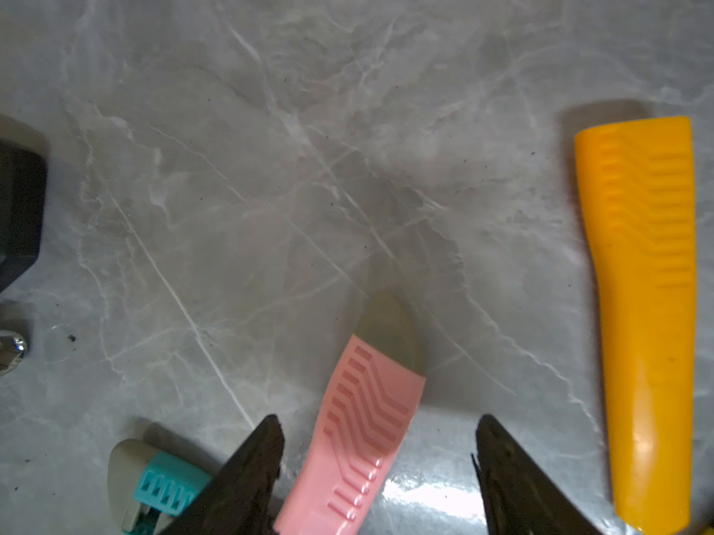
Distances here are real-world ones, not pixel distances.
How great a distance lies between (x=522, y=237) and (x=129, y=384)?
19.1cm

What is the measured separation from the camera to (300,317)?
13.6cm

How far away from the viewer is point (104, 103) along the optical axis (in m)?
0.159

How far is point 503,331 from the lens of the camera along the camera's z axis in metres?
0.118

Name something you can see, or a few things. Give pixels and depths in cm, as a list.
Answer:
- teal cutter (160, 482): 13.5 cm
- slim pink art knife (359, 430): 11.2 cm

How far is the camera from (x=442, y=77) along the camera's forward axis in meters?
0.124

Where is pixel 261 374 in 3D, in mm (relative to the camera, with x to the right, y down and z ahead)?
(-42, 45, 139)

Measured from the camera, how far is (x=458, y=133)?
0.122 m

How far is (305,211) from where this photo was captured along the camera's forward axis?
136 millimetres

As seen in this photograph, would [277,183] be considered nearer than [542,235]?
No

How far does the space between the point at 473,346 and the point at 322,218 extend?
0.269 feet

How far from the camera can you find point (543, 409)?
11.4 cm

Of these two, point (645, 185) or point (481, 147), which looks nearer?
point (645, 185)

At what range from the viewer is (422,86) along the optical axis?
0.413 ft

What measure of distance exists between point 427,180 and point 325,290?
63 millimetres

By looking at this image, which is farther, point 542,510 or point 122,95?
point 122,95

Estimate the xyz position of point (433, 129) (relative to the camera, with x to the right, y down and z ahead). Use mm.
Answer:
(33, -55, 125)

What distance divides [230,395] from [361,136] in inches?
4.90
